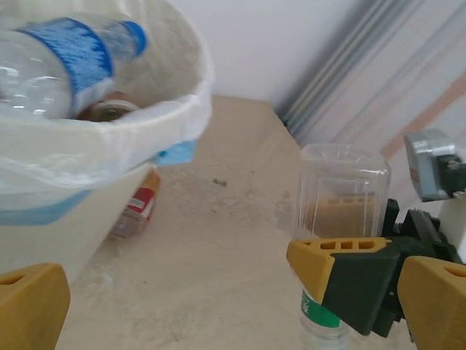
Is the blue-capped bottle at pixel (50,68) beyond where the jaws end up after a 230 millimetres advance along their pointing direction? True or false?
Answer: false
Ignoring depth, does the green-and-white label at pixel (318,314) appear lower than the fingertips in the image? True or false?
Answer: True.
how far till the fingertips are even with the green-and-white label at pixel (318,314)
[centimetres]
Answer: Estimated 10.1 centimetres.
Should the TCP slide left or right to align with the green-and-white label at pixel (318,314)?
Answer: Easy: right.
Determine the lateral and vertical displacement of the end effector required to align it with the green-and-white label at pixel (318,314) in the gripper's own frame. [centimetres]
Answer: Move the gripper 6.6 centimetres to the right and 14.5 centimetres down.
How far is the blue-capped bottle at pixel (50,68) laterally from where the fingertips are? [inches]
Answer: 3.7 inches to the left.
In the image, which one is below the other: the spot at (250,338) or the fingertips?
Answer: The spot at (250,338) appears below the fingertips in the image.
